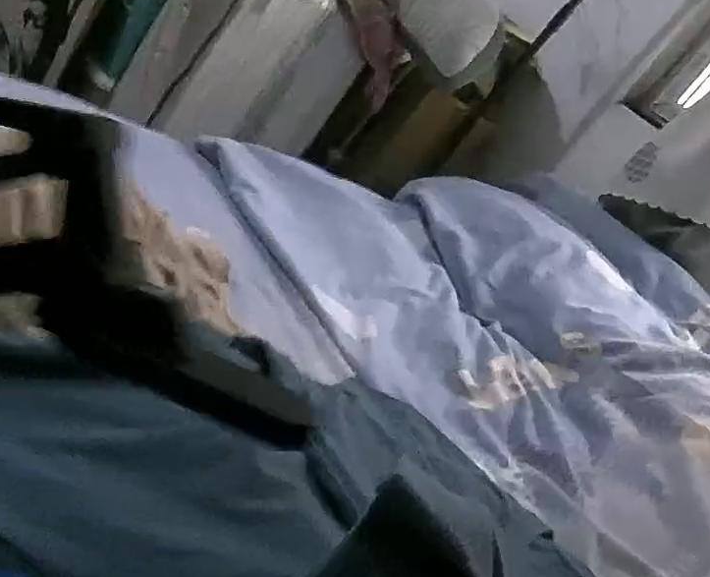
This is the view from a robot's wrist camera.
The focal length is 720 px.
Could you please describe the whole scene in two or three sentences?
The photo is a tilted, slightly blurry indoor view dominated by rumpled fabric. Pale blue cloth with some beige patterning lies across the middle, and dark teal cloth fills the lower left. A black object intrudes from the left edge, and pale walls and assorted household items are visible in the background.
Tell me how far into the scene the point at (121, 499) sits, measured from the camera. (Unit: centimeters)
approximately 36 cm
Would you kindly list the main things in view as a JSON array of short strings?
["pale blue fabric", "dark teal fabric", "black object at the left edge", "pinkish hanging item", "pale rounded object", "pale wall"]
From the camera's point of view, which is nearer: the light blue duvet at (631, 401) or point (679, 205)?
the light blue duvet at (631, 401)
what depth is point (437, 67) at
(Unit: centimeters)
approximately 133 cm
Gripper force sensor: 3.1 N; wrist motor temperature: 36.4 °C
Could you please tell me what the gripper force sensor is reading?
The gripper force sensor is reading 3.1 N.
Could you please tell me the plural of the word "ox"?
Oxen
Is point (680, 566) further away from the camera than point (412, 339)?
no
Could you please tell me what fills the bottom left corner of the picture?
It is a piece of dark teal fabric.
